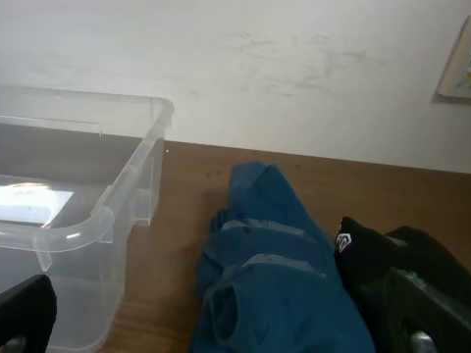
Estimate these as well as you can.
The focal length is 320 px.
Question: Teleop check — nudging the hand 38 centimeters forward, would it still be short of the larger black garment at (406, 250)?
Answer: nope

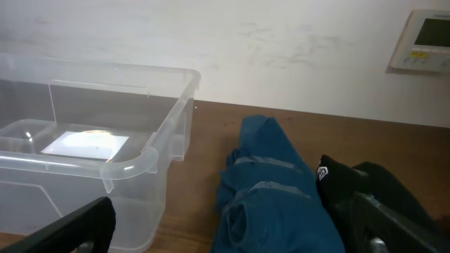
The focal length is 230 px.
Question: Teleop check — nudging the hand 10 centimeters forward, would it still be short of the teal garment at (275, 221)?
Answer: nope

